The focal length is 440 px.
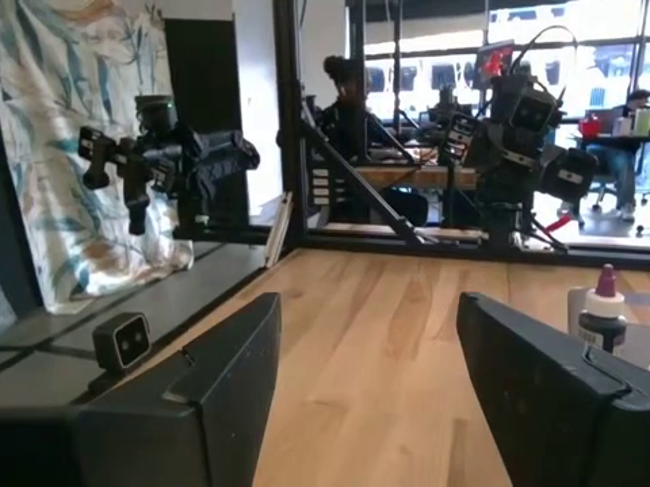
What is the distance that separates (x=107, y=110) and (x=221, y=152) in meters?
2.028

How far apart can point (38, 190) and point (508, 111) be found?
2.316 m

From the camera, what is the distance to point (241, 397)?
0.073 m

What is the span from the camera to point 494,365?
0.088 metres

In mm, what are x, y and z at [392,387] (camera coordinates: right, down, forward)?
(63, 135, 412)

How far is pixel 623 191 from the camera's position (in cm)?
376.8

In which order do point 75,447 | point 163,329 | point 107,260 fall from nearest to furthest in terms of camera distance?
point 75,447, point 163,329, point 107,260

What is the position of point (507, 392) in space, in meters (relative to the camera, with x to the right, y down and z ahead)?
(0.035, 0.029, 0.084)

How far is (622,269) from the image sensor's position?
0.661 meters

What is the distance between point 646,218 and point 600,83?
1.237 m

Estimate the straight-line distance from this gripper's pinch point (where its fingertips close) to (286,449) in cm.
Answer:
27.7

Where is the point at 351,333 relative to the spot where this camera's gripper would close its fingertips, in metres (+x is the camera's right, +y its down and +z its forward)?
(0.017, 0.087, 0.407)

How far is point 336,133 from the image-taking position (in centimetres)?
212.5

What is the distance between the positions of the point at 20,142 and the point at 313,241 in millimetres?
1916

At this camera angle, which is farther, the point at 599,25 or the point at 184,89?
the point at 599,25

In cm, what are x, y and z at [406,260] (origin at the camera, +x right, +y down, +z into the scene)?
(14.2, 2.9, 75.6)

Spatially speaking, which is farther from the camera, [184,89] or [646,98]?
[646,98]

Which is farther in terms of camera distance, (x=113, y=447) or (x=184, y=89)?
(x=184, y=89)

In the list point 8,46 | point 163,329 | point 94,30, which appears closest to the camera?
point 163,329

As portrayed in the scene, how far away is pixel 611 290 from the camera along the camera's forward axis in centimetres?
34.1

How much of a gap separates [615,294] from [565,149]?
0.247m

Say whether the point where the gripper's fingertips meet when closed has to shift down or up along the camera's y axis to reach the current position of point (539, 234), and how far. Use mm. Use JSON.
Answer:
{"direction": "up", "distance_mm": 33}

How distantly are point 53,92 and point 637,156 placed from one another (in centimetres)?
431.4

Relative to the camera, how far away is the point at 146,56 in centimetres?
275.3

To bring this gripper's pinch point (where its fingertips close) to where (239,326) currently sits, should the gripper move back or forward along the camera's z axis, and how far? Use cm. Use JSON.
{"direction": "back", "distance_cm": 2.4}

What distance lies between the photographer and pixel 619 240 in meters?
0.769

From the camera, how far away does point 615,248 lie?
28.05 inches
